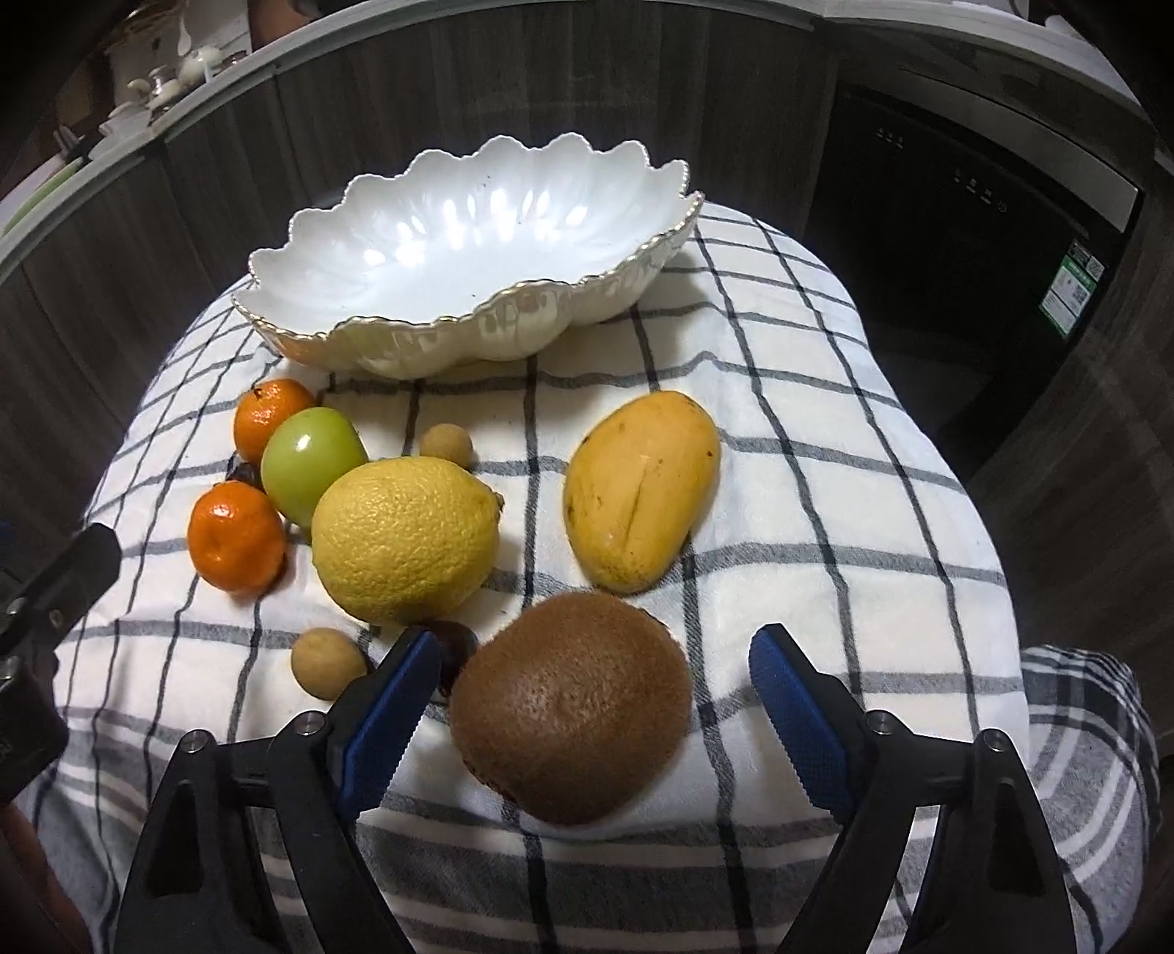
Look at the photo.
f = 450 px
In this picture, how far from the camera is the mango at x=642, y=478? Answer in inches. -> That's 5.8 in.
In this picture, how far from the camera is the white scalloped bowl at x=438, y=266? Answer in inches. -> That's 11.0 in.
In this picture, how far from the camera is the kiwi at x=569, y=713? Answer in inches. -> That's 3.6 in.
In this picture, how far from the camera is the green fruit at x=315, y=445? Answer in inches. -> That's 5.8 in.
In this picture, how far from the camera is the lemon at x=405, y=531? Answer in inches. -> That's 4.8 in.
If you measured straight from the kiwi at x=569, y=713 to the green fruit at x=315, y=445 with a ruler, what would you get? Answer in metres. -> My estimate is 0.133 m.
